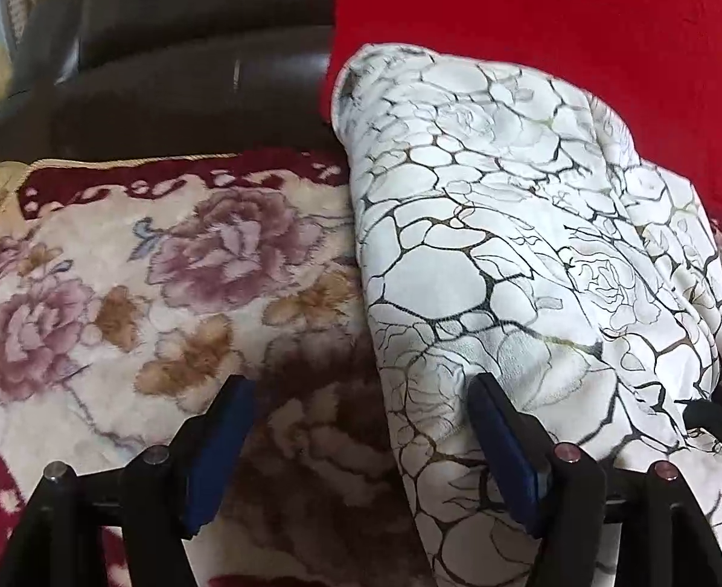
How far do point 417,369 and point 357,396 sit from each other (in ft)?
0.289

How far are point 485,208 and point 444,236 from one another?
0.028 m

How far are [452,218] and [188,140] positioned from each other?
0.382 meters

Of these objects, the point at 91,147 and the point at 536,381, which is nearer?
the point at 536,381

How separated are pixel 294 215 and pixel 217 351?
142 millimetres

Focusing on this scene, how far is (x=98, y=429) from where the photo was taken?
0.175 metres

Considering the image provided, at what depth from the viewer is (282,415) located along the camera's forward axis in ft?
0.624

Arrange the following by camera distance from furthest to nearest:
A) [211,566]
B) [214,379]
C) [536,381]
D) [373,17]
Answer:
[373,17]
[214,379]
[211,566]
[536,381]

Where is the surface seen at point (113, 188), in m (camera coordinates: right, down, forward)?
(-0.298, -0.124, 0.361)

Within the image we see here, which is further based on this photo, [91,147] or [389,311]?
[91,147]

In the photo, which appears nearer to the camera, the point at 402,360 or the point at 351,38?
the point at 402,360

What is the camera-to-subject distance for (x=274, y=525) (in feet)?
0.496

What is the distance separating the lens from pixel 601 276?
144 mm

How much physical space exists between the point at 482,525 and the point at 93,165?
0.583 metres

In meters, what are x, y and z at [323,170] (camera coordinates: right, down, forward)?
(-0.038, -0.124, 0.359)

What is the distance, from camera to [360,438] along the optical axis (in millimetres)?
183

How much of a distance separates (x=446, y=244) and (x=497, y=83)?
142mm

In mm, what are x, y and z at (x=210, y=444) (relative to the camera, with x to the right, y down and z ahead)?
(-36, 36, 78)

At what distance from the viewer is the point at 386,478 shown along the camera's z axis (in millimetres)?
169

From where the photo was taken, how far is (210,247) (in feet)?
0.929

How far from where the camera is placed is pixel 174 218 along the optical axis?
0.314 meters

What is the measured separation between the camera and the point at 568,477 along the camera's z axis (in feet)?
0.204

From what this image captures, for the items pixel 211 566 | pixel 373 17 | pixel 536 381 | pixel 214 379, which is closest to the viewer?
pixel 536 381
